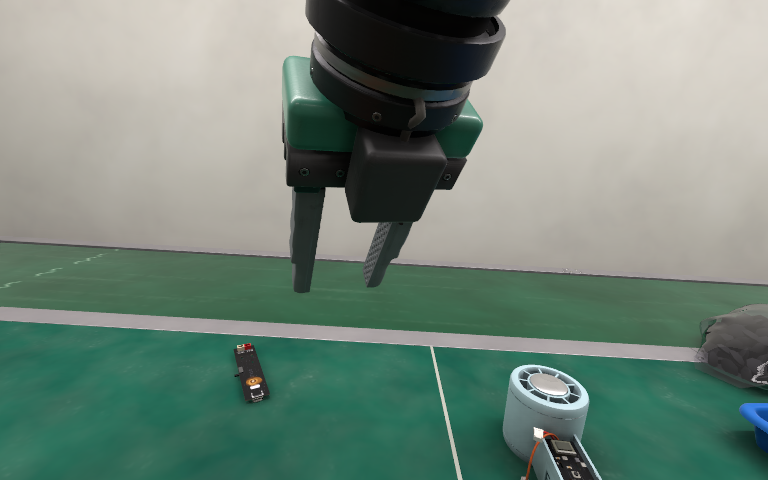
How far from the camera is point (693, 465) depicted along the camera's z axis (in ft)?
0.84

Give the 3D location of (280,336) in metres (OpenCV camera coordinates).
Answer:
(-0.123, 0.115, 0.407)

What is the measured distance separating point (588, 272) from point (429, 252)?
1.146 ft

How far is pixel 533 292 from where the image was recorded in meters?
0.61

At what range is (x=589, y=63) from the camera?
2.446 feet

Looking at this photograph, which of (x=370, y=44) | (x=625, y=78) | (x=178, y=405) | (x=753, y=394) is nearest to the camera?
(x=370, y=44)

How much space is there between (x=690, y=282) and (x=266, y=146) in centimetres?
97.7

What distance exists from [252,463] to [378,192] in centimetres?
22.3

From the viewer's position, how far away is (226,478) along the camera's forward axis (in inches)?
8.89

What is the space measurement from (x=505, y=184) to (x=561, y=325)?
0.41 meters

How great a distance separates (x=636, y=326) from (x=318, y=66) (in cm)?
57.4

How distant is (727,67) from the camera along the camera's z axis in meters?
0.74

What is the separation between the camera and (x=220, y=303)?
49.8 cm

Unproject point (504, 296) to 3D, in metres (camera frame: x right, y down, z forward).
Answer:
(0.207, 0.097, 0.585)

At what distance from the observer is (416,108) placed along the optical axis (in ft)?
0.37

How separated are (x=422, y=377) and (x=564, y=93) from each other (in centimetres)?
72.2

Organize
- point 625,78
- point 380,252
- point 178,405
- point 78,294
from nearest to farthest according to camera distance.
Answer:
1. point 380,252
2. point 178,405
3. point 78,294
4. point 625,78

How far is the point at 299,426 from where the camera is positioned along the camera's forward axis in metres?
0.27

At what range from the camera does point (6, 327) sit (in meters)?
0.40

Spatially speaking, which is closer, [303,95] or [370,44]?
[370,44]

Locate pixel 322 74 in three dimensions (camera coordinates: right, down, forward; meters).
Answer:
(-0.021, -0.057, 0.118)

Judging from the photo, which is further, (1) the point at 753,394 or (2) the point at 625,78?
(2) the point at 625,78

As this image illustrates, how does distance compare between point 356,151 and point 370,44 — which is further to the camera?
point 356,151
